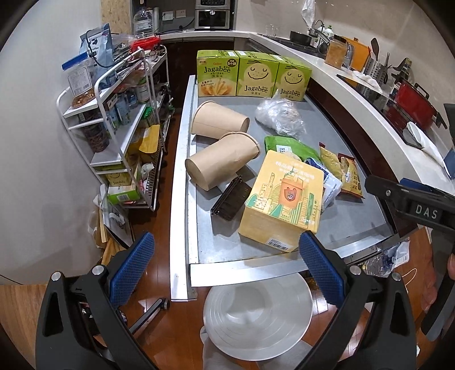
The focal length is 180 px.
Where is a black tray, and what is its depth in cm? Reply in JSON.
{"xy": [232, 198], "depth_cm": 18.8}
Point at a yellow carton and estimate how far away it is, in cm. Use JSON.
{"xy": [281, 202], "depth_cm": 16.2}
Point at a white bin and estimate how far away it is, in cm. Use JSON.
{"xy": [257, 313], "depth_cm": 51.0}
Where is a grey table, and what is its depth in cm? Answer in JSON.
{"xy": [349, 219], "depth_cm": 23.3}
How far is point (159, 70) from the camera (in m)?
1.038
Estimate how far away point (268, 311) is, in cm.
49.1
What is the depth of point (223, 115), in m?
0.284
